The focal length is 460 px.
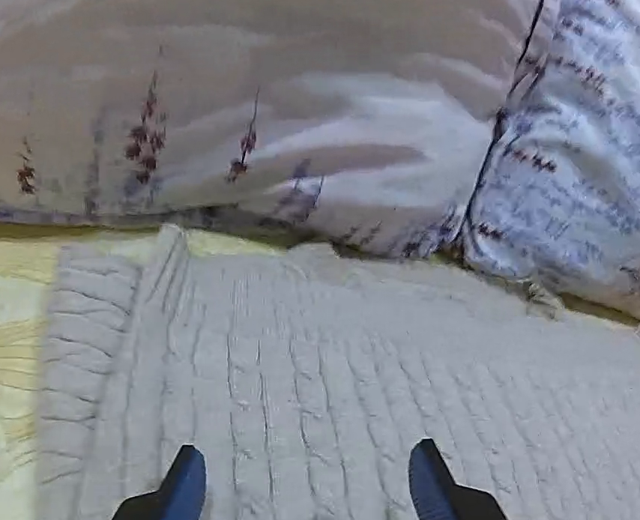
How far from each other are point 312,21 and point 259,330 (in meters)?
0.154

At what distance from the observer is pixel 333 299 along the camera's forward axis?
24.8 cm

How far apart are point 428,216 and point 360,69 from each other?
10.5cm

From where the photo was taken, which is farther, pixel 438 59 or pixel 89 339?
pixel 438 59

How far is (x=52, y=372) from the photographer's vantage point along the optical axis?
0.482ft

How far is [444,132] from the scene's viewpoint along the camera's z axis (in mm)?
277

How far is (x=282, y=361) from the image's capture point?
200mm

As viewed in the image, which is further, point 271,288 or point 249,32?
point 271,288

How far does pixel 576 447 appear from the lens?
20.4cm

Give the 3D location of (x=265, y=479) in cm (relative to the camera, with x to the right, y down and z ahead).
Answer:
(-1.9, 7.7, 15.0)

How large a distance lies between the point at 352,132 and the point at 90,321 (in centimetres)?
16.6

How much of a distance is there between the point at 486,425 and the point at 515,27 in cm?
25.5

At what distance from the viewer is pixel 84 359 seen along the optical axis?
0.158m

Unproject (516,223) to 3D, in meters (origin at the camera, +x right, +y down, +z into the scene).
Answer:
(0.144, -0.030, 0.320)

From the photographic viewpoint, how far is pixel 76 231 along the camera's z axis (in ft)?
0.770

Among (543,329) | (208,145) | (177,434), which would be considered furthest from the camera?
(543,329)

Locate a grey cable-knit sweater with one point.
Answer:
(311, 404)

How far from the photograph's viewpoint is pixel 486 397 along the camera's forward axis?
22.2 cm
